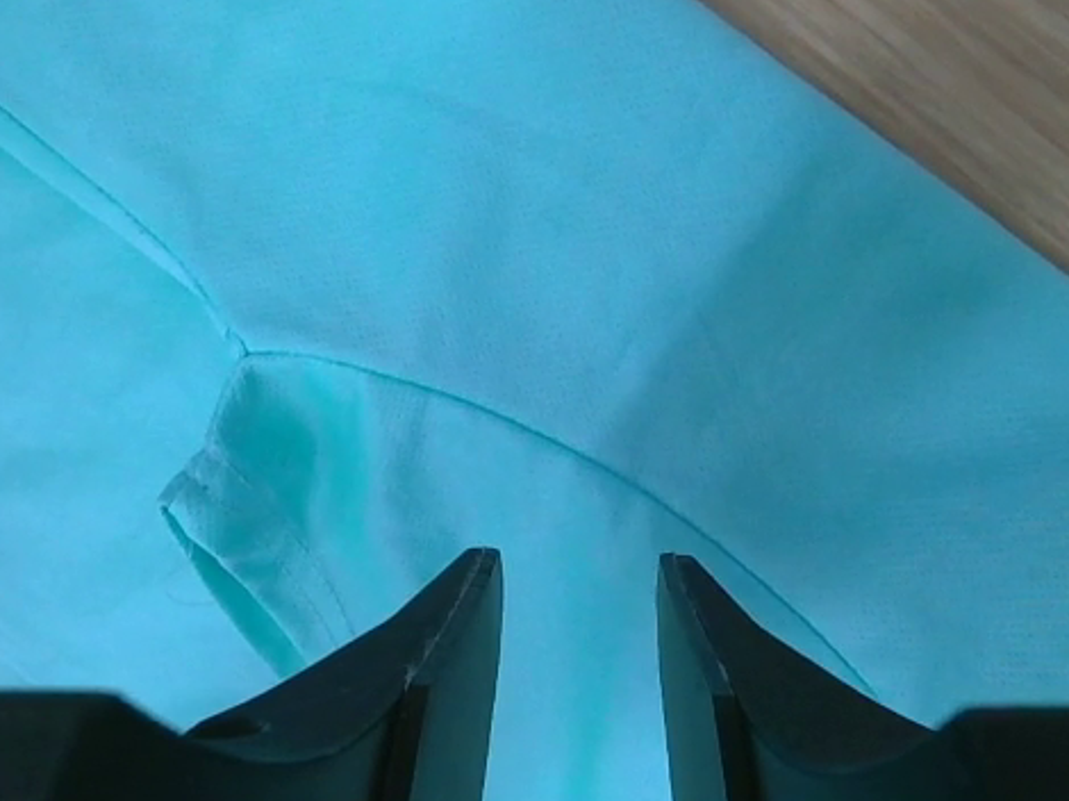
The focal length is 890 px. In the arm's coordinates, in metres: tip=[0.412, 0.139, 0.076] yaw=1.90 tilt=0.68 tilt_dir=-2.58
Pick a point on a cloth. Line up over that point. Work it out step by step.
Cloth: pixel (503, 260)
Going straight down, the gripper lands at: (627, 486)
Gap right in the image ≈ -0.029 m
Gap up in the image ≈ 0.051 m
Image right, in the arm's axes = (cos(yaw), sin(yaw)) = (cos(1.90), sin(1.90)) = (-0.323, 0.946)
Image up, in the arm's axes = (-sin(yaw), cos(yaw)) = (-0.946, -0.323)
Move = gap right · image right + gap up · image up = -0.029 · (-0.323, 0.946) + 0.051 · (-0.946, -0.323) = (-0.039, -0.044) m
New position = tip + move = (0.412, 0.139) + (-0.039, -0.044) = (0.373, 0.095) m
Length of the move = √((-0.039)² + (-0.044)²) = 0.059 m
Lined up already (within 0.02 m)? 0.059 ≥ 0.02, so no
